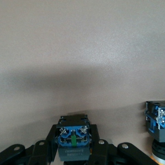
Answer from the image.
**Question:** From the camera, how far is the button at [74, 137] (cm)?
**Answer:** About 13.6 cm

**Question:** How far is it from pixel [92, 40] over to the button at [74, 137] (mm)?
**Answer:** About 109 mm

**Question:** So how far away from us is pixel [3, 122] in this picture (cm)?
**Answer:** About 16.7 cm

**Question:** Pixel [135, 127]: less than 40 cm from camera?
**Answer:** Yep

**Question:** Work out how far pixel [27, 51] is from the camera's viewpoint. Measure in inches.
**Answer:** About 6.2 in

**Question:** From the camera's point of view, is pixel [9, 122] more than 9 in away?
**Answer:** Nope

